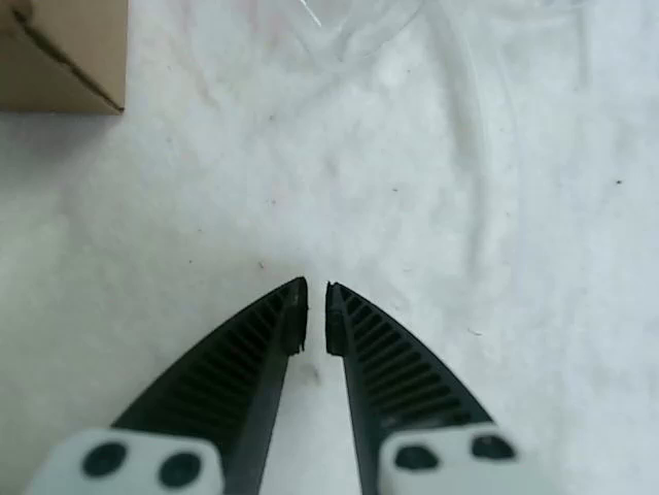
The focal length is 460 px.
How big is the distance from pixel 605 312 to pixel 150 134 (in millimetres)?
199

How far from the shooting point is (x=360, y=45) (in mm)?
186

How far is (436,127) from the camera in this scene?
0.639ft

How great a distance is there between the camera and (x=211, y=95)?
0.181m

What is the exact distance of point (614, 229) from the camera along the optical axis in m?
0.203

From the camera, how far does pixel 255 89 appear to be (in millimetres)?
184

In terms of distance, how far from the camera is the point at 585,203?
20.2cm

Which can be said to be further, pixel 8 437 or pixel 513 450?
pixel 8 437

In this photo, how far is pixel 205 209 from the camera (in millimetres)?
174

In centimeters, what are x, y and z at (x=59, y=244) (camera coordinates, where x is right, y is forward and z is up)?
(-10.0, 16.8, 0.1)

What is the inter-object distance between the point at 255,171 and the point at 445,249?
0.083m

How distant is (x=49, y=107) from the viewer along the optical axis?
16.0 cm

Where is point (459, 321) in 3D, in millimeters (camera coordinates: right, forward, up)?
(50, 193, -31)

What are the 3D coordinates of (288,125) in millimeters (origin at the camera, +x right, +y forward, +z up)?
(-20, 184, 48)

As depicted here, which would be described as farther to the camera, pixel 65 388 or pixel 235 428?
pixel 65 388

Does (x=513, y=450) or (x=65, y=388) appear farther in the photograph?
(x=65, y=388)

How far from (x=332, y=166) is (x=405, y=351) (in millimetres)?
97

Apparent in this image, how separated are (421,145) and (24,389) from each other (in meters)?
0.174

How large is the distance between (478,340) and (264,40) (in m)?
0.149

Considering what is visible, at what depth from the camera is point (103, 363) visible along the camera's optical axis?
165 millimetres

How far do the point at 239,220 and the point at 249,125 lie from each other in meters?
0.038
